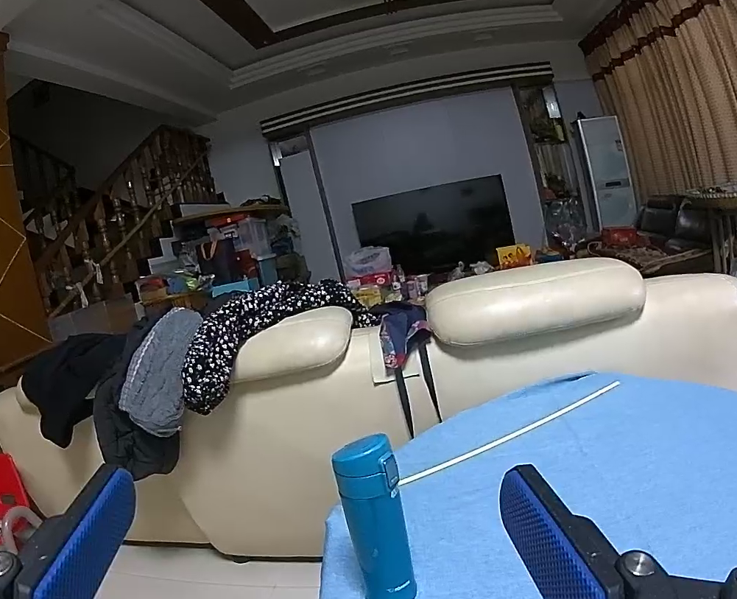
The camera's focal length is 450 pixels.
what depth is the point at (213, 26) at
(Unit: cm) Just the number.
310.9
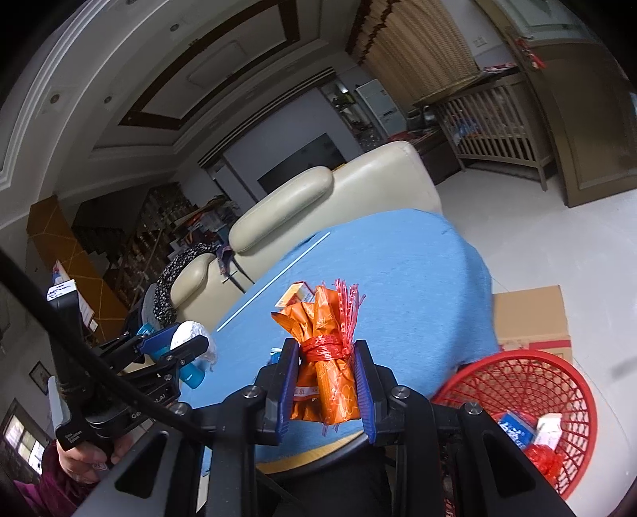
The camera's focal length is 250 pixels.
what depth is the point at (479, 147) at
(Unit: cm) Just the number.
166.4
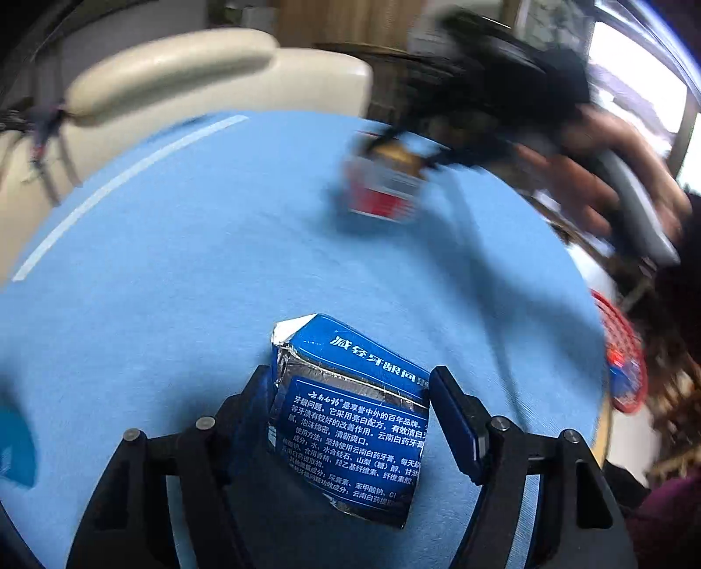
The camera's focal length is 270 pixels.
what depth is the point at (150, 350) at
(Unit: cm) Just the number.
14.6
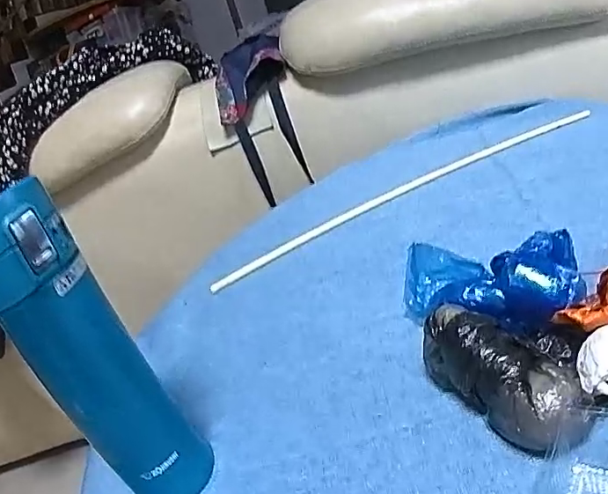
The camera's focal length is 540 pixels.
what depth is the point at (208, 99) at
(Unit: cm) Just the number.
91.9
